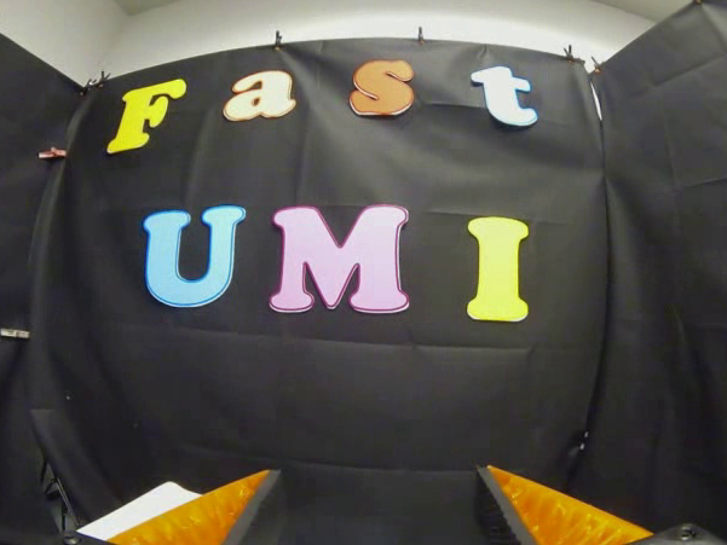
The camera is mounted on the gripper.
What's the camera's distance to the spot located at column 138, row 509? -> 51.8 centimeters.
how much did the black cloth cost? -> can't tell from a photo
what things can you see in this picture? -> there are colorful cutout letters on a black cloth backdrop, some small clips, a white flat item at the lower left, and two orange gripper fingers.
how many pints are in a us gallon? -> 8 pints
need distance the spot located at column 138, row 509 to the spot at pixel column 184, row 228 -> 85.1 centimeters.
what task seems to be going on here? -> no clear task is under way, as the open gripper is just facing a dark backdrop and isn't holding anything.
